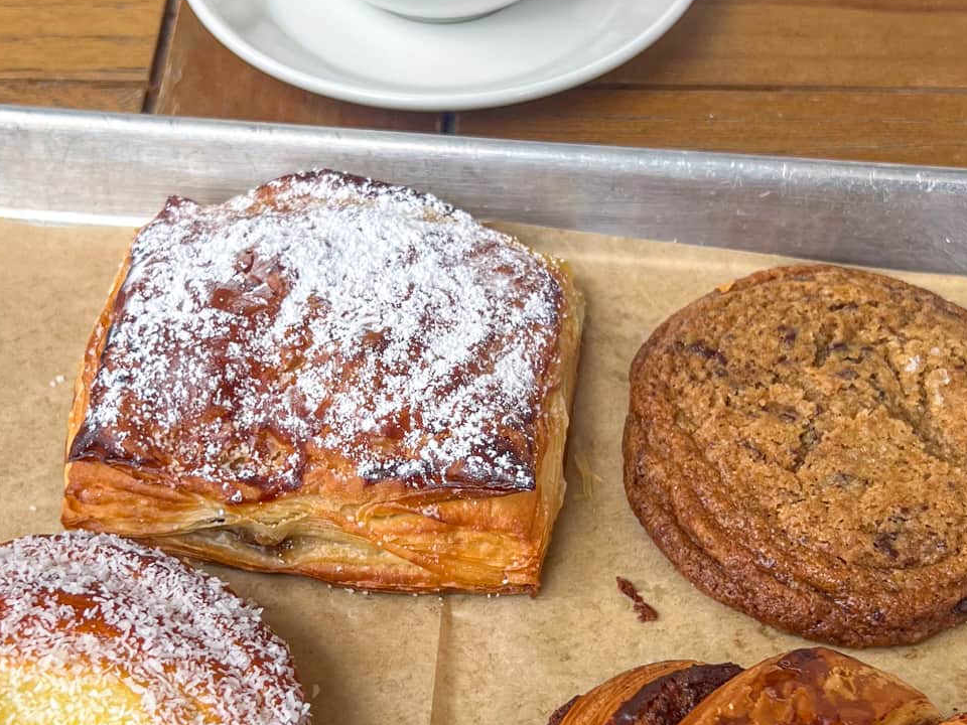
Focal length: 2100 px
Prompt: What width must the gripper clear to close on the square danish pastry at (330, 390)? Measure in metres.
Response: 0.111 metres.

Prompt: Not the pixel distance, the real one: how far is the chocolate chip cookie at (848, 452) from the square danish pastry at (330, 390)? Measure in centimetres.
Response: 12.1 centimetres.

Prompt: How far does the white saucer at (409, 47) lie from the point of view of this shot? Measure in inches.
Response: 22.2 inches.

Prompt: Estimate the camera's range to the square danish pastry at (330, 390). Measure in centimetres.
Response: 47.3 centimetres.

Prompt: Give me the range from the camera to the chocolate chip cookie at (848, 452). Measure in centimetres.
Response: 48.7 centimetres.

